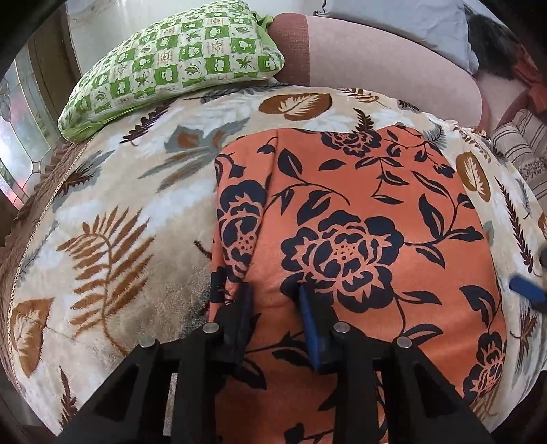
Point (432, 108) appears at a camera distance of 39 cm.
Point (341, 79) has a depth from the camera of 39 cm.
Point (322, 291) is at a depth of 11 cm.
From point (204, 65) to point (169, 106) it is 11 cm.
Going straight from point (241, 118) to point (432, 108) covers 56 cm.
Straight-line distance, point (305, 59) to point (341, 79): 10 cm.
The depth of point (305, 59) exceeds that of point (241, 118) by 8 cm.
